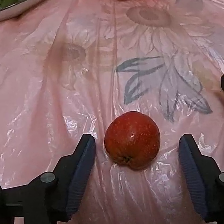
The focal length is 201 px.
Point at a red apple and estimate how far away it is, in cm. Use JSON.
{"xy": [132, 144], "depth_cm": 10.5}
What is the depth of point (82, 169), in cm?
9.1
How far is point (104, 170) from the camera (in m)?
0.112
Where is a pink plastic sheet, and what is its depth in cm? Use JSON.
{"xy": [4, 89], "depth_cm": 13.4}
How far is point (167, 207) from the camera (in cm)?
10.1
